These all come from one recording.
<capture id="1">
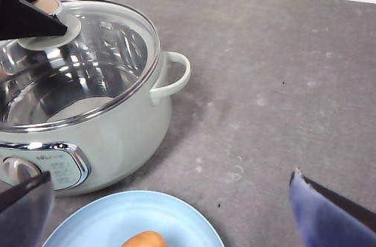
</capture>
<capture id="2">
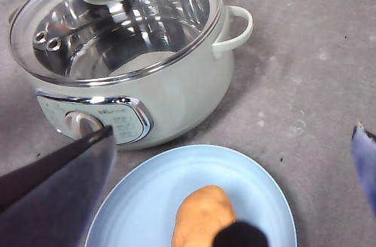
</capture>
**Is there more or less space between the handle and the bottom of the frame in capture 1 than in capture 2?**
less

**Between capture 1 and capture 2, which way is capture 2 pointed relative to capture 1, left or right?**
left

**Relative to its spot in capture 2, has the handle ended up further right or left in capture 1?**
left

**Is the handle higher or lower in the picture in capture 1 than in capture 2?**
lower

